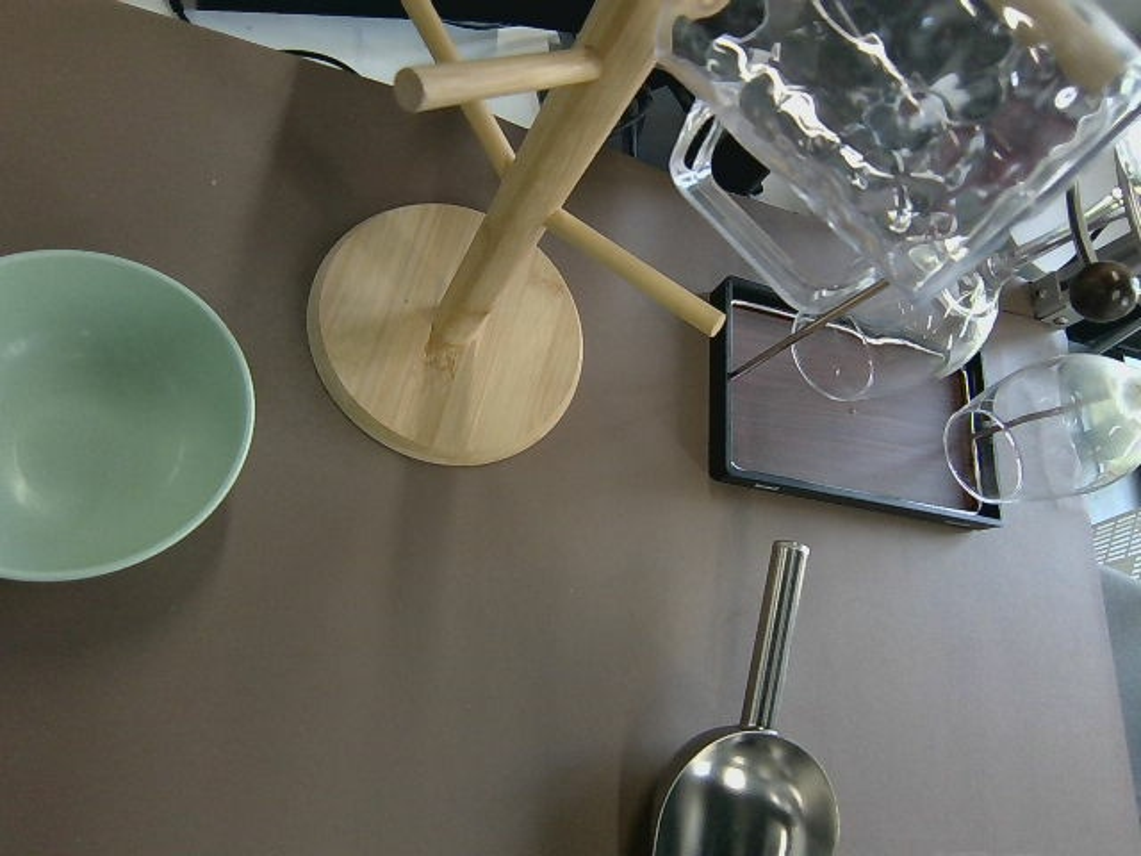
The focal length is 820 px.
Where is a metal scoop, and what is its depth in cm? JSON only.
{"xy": [746, 792], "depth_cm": 40.5}
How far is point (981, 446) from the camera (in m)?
0.56
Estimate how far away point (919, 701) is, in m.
0.49
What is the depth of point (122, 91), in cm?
42.3
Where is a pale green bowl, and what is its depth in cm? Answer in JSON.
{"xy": [125, 375], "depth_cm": 36.3}
